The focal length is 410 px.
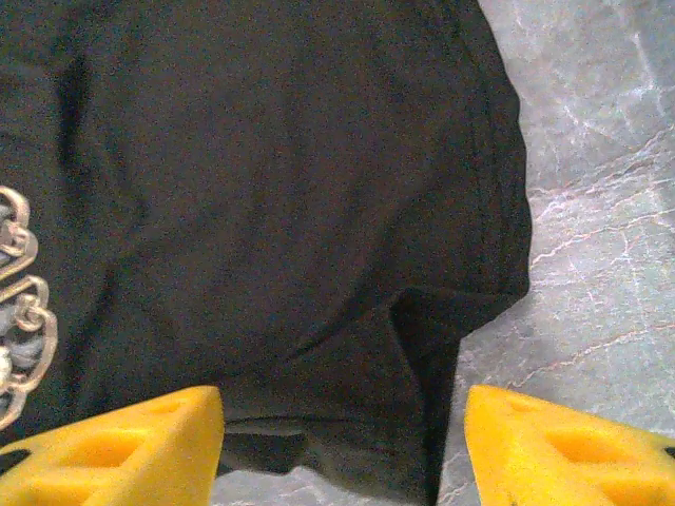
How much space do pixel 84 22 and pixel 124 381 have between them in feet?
0.688

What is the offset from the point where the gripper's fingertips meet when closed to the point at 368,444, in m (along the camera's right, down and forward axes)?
(0.009, 0.031, 0.046)

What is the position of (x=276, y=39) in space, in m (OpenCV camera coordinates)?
(-0.031, -0.101, 0.198)

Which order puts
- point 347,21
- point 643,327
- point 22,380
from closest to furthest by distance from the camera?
point 643,327
point 347,21
point 22,380

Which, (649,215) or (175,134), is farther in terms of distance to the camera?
(175,134)

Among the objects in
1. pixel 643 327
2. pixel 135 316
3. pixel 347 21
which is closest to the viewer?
pixel 643 327

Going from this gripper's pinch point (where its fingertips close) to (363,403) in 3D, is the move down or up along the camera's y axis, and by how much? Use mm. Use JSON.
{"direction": "down", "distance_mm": 19}

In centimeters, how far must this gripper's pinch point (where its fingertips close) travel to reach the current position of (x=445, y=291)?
6.9

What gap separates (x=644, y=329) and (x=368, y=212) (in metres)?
0.107

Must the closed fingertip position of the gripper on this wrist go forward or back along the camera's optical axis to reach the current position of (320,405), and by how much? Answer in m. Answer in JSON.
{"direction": "forward", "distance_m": 0.053}

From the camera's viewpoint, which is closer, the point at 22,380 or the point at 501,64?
the point at 501,64

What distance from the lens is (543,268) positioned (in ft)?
0.491

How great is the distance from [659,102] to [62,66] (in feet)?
0.995

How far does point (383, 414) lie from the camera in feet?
0.465

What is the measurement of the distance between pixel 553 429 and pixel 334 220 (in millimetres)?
123

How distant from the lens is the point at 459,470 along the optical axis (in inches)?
5.97

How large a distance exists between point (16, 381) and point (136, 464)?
23.2cm

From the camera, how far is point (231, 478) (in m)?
0.182

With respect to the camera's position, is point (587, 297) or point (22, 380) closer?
point (587, 297)

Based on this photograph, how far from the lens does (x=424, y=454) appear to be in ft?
0.446

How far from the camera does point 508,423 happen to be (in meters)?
0.071

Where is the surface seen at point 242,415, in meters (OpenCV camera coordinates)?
(-0.036, 0.060, 0.149)

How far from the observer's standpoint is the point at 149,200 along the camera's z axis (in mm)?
213

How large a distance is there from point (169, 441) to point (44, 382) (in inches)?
8.28

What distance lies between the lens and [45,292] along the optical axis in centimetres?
23.1

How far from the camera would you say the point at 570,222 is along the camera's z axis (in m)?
0.148

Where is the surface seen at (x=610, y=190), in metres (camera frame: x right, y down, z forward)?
(0.095, -0.021, 0.145)
